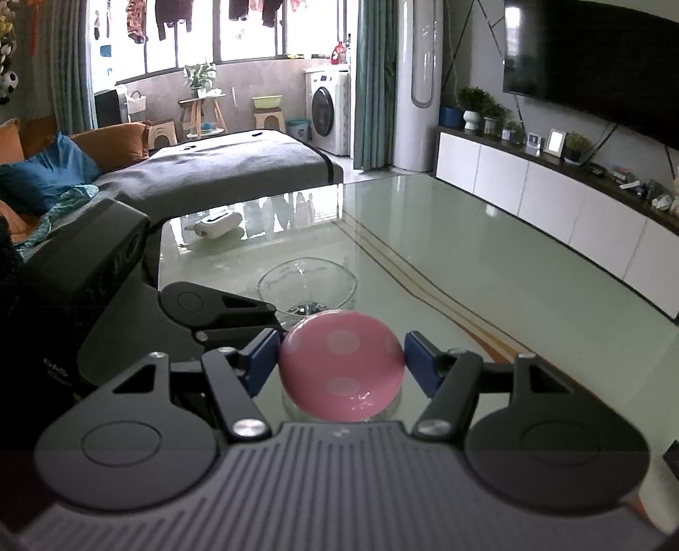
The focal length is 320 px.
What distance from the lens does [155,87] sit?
2276mm

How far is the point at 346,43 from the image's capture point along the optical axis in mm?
2513

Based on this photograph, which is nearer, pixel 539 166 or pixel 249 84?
pixel 539 166

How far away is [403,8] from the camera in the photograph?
1.741m

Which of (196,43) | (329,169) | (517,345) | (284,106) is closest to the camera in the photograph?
(517,345)

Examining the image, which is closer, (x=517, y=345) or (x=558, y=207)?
(x=517, y=345)

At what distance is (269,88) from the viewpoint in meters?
2.791

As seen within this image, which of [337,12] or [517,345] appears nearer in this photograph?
[517,345]

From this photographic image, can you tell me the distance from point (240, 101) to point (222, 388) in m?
3.294

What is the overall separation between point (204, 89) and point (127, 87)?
0.819m

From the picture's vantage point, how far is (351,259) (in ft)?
1.587

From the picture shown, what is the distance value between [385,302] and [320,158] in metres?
0.978

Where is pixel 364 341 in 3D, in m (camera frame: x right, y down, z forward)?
(0.009, 0.030, 0.123)

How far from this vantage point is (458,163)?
6.798 ft

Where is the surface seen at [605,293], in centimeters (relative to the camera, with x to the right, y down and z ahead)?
(45.7, 4.6, 40.6)

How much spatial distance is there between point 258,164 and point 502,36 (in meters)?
1.945

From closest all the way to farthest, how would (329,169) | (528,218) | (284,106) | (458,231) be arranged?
(458,231)
(329,169)
(528,218)
(284,106)

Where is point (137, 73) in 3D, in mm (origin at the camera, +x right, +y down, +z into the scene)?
(-1970, -1870, 2135)

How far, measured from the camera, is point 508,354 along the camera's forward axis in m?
0.316

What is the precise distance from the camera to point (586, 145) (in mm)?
1402

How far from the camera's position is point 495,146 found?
5.756 feet

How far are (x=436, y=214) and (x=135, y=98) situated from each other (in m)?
3.068

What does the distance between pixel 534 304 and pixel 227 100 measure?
3169mm
